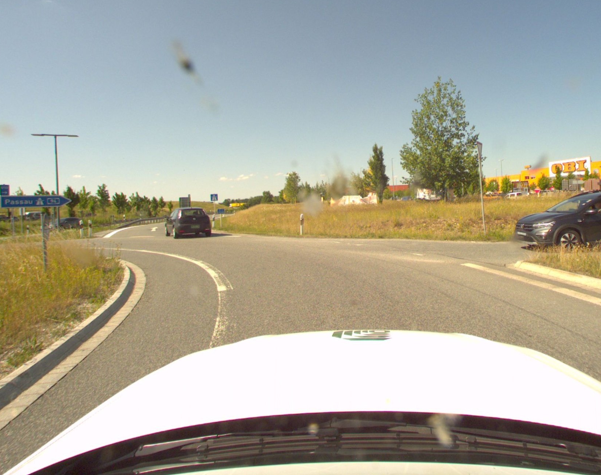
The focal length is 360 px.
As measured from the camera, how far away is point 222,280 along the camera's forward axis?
7.34 m

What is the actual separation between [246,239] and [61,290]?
9.84m

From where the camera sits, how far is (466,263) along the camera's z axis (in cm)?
744

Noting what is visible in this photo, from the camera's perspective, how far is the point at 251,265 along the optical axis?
8675mm

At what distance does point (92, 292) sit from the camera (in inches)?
258

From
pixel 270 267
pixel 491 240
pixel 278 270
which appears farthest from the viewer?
pixel 491 240

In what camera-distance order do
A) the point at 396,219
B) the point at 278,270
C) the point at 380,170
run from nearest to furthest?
the point at 278,270
the point at 396,219
the point at 380,170

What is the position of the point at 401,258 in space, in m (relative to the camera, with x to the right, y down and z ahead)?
(2.53, 0.50, 8.59)

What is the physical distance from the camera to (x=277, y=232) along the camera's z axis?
17.9 m

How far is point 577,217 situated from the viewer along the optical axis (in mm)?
8231

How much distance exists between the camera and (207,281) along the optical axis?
7.32m

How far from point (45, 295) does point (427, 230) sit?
44.5 feet

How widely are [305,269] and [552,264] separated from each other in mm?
4947

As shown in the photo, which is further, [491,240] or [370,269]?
[491,240]

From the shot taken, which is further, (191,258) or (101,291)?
(191,258)

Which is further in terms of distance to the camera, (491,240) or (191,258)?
(491,240)

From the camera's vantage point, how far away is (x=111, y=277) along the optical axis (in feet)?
25.9

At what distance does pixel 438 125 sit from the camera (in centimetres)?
2790

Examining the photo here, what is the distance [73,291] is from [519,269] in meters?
7.72

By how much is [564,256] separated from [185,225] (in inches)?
593

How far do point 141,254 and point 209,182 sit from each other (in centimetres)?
3493

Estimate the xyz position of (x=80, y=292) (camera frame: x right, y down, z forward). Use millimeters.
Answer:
(-3441, 817, 6486)

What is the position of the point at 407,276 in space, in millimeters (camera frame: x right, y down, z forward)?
(2050, 727, 6590)
